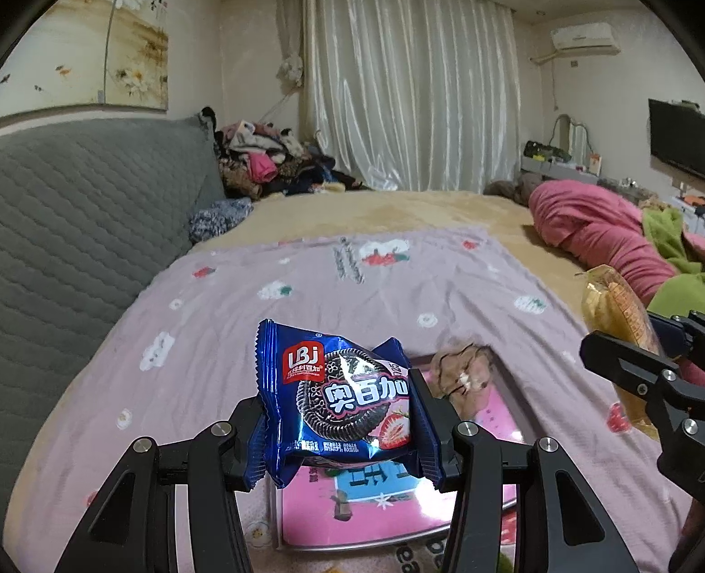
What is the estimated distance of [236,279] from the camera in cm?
62.0

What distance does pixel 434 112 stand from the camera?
85.21 inches

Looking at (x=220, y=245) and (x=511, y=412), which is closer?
(x=511, y=412)

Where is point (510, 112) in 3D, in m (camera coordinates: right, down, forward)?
(1.678, -1.879, 2.216)

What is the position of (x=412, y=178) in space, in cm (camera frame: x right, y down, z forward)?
(55.4, -99.6, 241.8)

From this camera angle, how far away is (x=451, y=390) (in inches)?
12.07

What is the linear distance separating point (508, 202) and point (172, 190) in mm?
1627

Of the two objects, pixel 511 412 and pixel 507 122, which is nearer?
pixel 511 412

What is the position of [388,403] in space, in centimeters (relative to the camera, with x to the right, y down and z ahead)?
(1.4, 4.3, 9.7)

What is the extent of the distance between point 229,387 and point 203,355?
92 mm

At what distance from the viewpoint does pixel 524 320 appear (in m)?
0.451

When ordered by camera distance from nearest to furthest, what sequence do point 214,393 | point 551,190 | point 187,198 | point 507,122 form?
point 214,393 < point 551,190 < point 187,198 < point 507,122

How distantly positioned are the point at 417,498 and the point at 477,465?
236 millimetres

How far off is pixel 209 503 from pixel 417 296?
0.512 meters

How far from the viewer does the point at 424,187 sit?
2474 mm

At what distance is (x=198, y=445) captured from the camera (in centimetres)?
6.2

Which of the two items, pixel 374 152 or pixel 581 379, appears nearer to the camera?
pixel 581 379

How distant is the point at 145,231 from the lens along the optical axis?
0.716 metres

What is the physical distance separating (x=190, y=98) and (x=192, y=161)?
81.7 centimetres

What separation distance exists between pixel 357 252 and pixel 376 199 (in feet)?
2.187

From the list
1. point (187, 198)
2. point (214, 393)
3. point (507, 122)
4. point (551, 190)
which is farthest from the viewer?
point (507, 122)

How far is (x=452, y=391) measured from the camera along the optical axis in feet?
1.002

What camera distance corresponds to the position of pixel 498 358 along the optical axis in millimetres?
354
